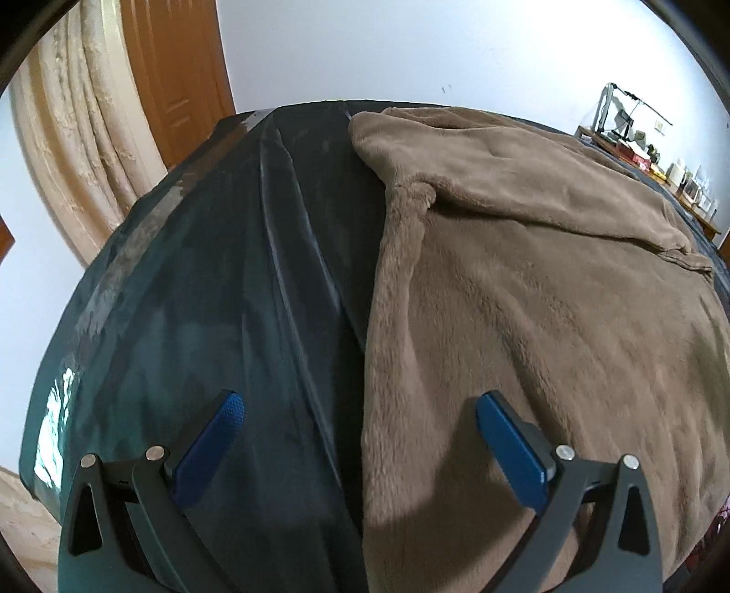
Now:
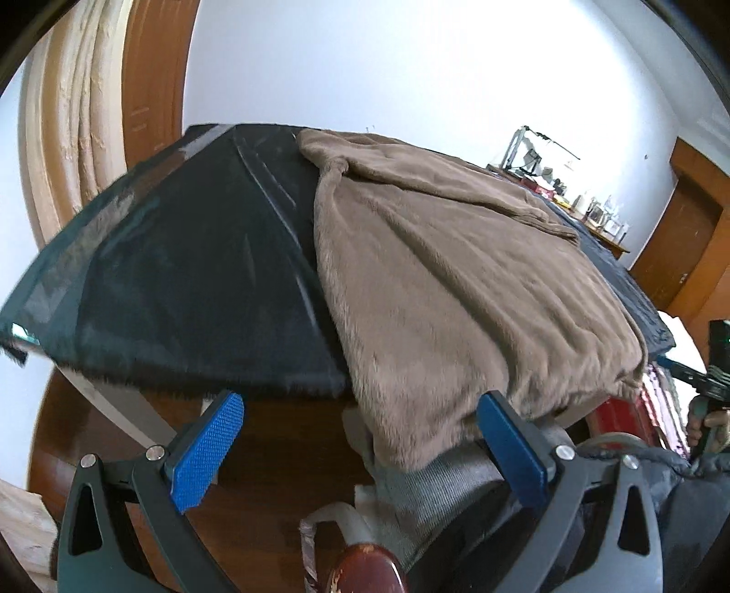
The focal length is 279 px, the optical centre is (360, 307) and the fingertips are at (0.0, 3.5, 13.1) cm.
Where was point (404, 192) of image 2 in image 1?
[531, 235]
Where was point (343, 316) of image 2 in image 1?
out of view
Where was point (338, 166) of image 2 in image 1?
[417, 205]
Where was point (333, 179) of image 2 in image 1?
[409, 246]
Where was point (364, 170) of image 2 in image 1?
[464, 198]
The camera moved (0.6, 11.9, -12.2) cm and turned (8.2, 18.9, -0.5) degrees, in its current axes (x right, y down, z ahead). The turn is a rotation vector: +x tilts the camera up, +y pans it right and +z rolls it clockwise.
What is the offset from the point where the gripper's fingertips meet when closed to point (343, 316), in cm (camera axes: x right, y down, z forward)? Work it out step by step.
In image 1: out of view, so can't triangulate
Depth ~ 15.7 cm
Right of the camera = (x - centre x) * depth / focal length = (343 - 360) * 15.7 / 279 = -1.0 cm
Down from the camera = (y - centre y) * depth / focal length = (316 - 307) * 15.7 / 279 = 0.5 cm
Offset = (right, down, depth) - fingertips = (-1.0, 0.5, 15.7) - (0.0, 3.5, 13.1) = (-1.0, -3.0, 2.6) cm
Between the fingers? no
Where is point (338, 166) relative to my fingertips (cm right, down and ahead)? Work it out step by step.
In image 1: (417, 205)
Lens distortion: too large to triangulate
Depth ~ 27.9 cm
Right of the camera ~ -2.5 cm
Down from the camera ~ -15.6 cm
Offset = (right, down, depth) - fingertips = (-2.5, -15.6, 27.9) - (0.0, 3.5, 13.1) = (-2.5, -19.1, 14.8) cm
Between the fingers? no
